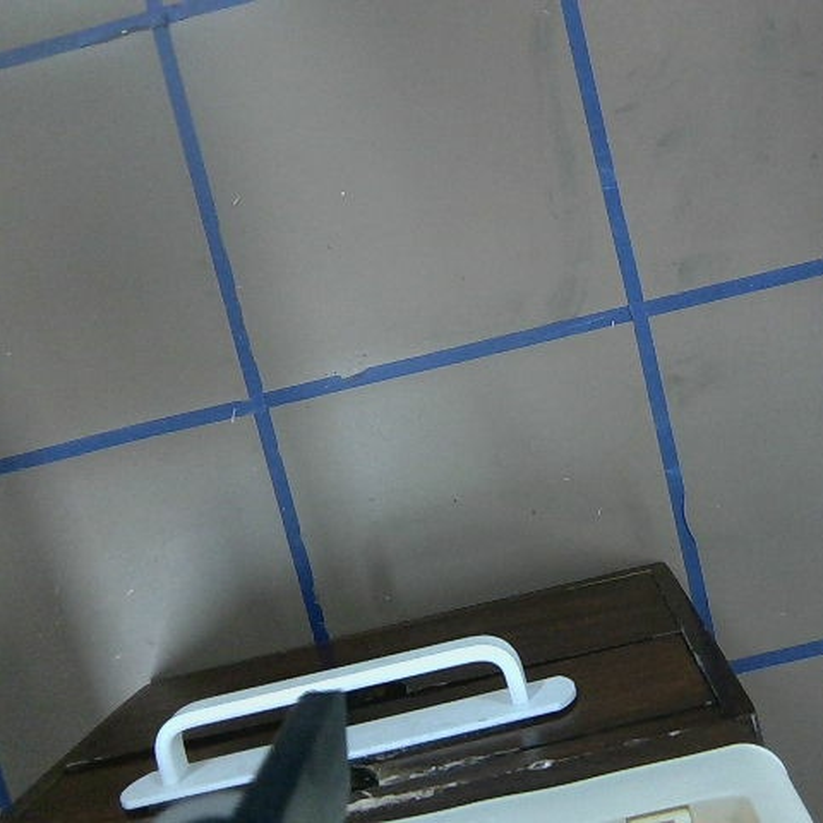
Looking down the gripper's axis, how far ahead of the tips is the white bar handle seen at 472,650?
Around 18.4 cm forward.
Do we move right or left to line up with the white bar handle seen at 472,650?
Going by the photo, left.
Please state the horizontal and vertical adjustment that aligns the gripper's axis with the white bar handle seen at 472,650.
It's 3.5 cm left and 6.8 cm down.
